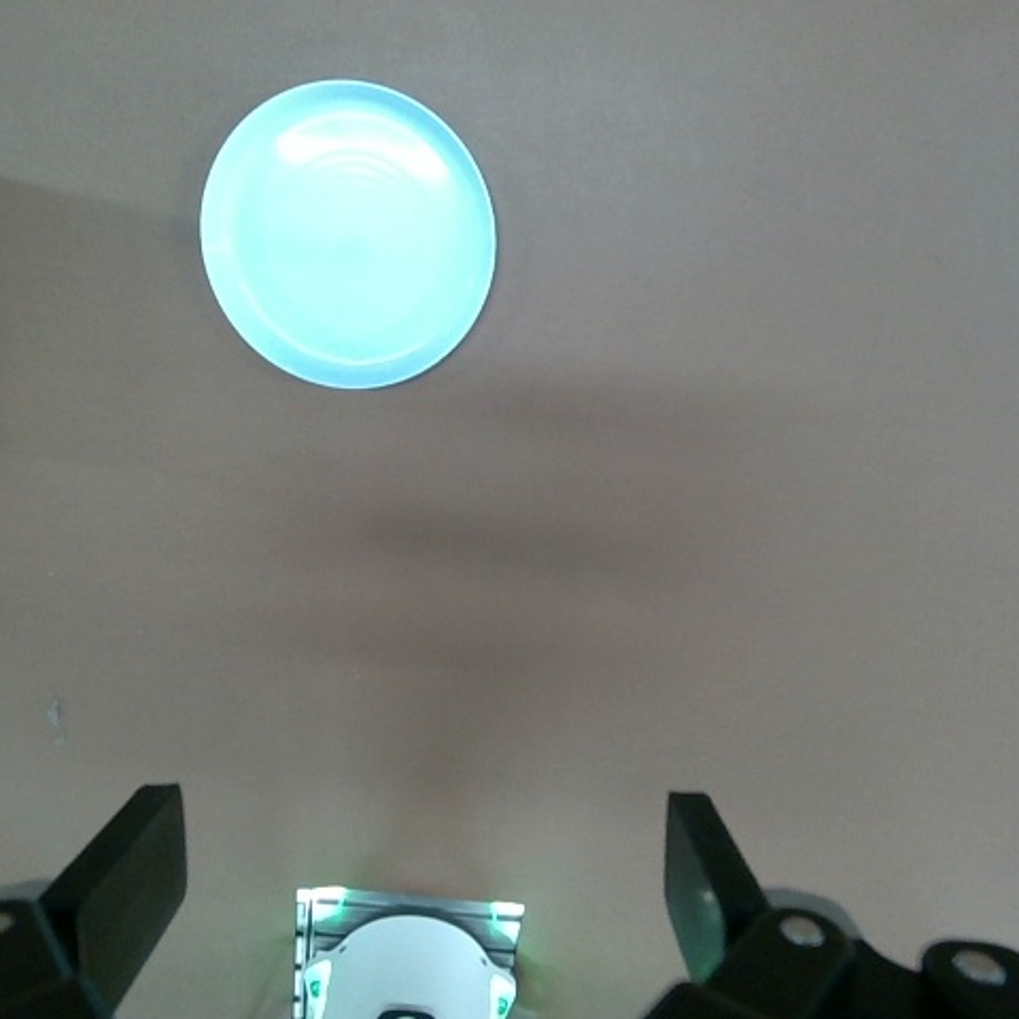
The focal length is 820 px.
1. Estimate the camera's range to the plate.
Close to 20.7 in.
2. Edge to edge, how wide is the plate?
My estimate is 7.3 in.
